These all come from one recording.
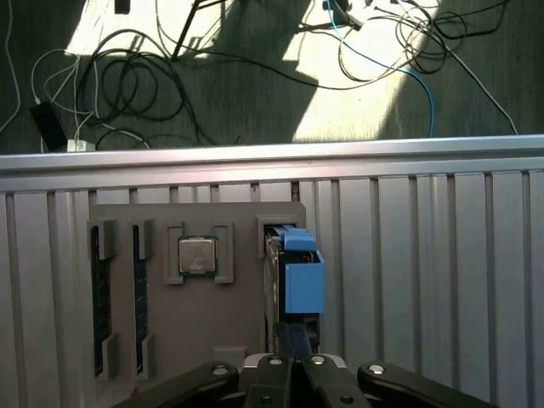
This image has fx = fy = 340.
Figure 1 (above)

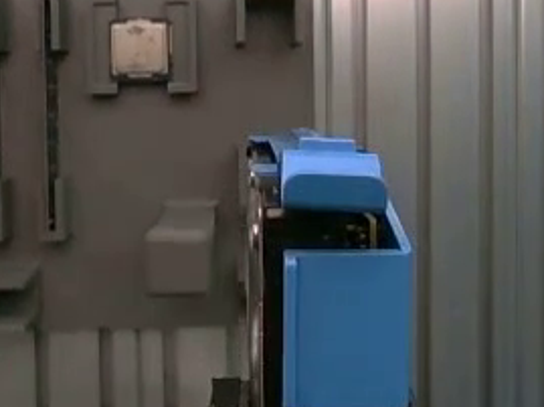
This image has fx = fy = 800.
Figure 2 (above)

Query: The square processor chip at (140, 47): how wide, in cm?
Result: 3.4
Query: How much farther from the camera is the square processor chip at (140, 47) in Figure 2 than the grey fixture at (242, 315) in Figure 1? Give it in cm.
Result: 14.4
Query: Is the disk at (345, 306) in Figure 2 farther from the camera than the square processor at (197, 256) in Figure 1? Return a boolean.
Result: False
